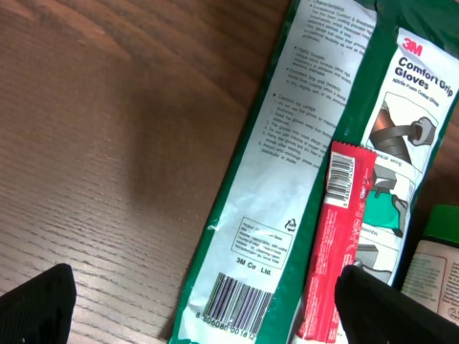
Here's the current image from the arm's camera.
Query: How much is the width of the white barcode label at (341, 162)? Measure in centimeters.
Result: 1.5 cm
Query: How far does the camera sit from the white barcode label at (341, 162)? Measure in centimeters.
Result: 19.5 cm
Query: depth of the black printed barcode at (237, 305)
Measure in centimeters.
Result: 19.1 cm
